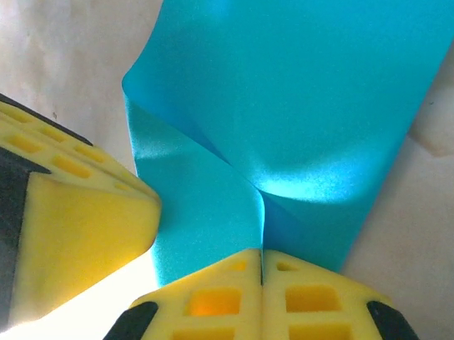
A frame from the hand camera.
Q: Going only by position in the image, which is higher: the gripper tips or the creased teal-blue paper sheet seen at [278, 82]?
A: the creased teal-blue paper sheet seen at [278, 82]
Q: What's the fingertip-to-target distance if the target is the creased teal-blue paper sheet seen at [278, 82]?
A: 5.3 centimeters
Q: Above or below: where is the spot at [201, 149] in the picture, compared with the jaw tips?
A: above
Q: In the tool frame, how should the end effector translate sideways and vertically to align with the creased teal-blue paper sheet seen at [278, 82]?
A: 0.5 centimeters right; 4.8 centimeters up
